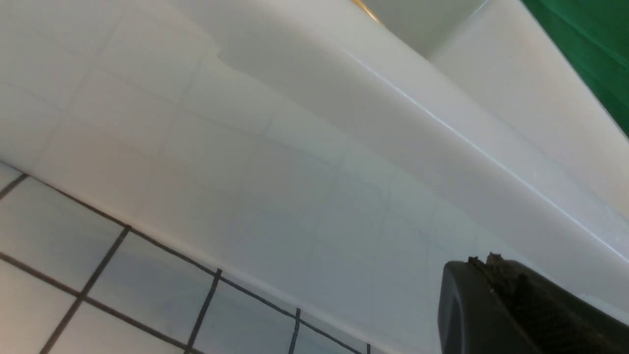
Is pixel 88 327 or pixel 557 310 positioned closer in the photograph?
pixel 557 310

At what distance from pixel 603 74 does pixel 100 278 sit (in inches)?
27.34

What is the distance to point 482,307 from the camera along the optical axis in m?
0.093

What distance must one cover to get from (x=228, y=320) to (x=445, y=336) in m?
0.142

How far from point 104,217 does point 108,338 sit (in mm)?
63

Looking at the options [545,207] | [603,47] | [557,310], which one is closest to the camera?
[557,310]

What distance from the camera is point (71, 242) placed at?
0.208 meters

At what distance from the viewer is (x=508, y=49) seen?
17.14 inches

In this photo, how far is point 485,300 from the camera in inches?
3.75

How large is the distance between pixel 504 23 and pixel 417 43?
128mm

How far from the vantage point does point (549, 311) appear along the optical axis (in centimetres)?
9.2

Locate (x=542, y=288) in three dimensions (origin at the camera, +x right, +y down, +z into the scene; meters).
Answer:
(0.051, 0.024, 0.100)

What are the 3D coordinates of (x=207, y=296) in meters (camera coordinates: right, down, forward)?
(-0.055, 0.059, 0.228)

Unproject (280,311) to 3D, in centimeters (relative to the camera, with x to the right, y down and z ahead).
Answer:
(-2.0, 7.2, 24.7)

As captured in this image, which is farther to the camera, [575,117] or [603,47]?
[603,47]

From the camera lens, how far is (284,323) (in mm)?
243

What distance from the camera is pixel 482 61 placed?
1.509ft

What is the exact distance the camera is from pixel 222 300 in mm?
232

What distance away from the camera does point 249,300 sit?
0.790ft

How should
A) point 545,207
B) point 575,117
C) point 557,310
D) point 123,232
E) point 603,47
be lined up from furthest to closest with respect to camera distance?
point 603,47 > point 575,117 > point 123,232 > point 545,207 > point 557,310

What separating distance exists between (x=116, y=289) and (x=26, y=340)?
4.1 cm

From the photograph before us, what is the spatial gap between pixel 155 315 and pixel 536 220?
0.169 metres

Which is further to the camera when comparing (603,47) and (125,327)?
(603,47)
